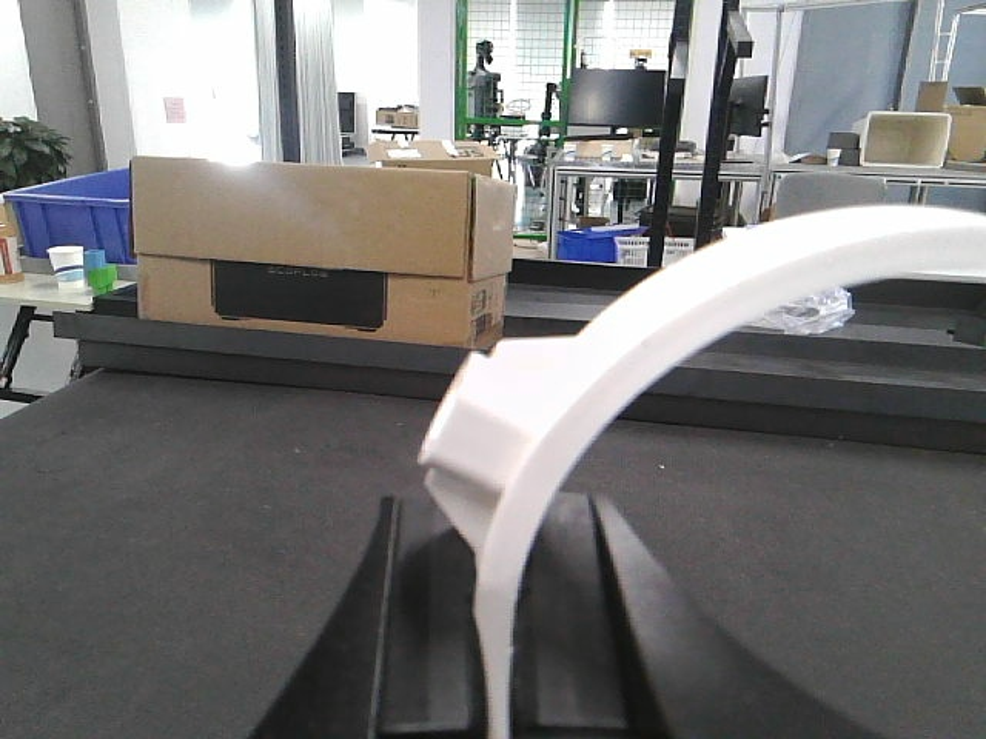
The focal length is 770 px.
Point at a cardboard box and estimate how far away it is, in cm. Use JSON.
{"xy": [395, 254], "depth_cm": 94.0}
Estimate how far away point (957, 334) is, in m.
1.260
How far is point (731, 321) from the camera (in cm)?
8.7
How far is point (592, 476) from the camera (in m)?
0.789
